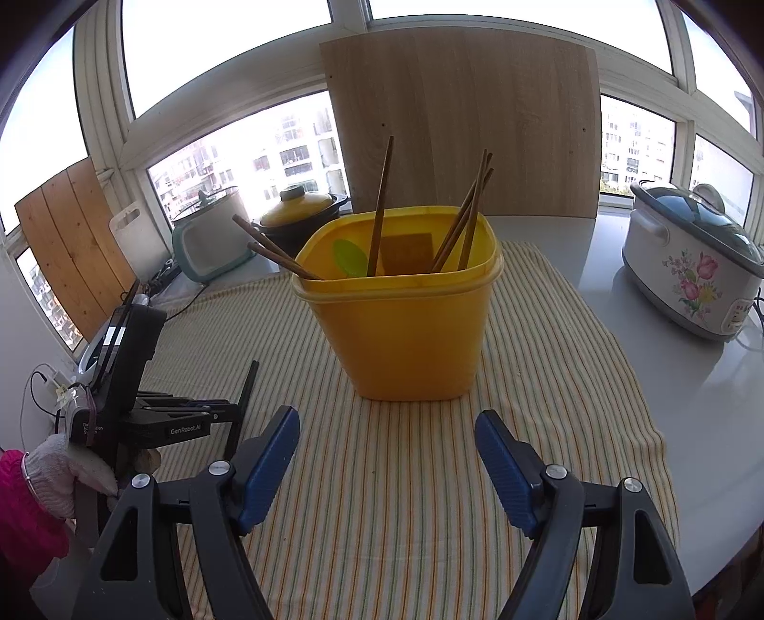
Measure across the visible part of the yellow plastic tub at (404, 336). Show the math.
Actual size ≈ 11.6 cm
Edge pixels: (309, 305), (487, 309)
Size in the image = √((487 - 309)² + (309 - 305)²) = 178 px
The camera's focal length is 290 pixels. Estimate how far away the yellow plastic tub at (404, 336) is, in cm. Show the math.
Depth = focal length · actual size / size in the image = 290 · 11.6 / 178 = 18.9 cm
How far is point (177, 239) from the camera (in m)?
0.444
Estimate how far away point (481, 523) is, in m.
0.174
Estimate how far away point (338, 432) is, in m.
0.254
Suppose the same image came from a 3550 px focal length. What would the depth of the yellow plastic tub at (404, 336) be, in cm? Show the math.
Depth = focal length · actual size / size in the image = 3550 · 11.6 / 178 = 231.3 cm
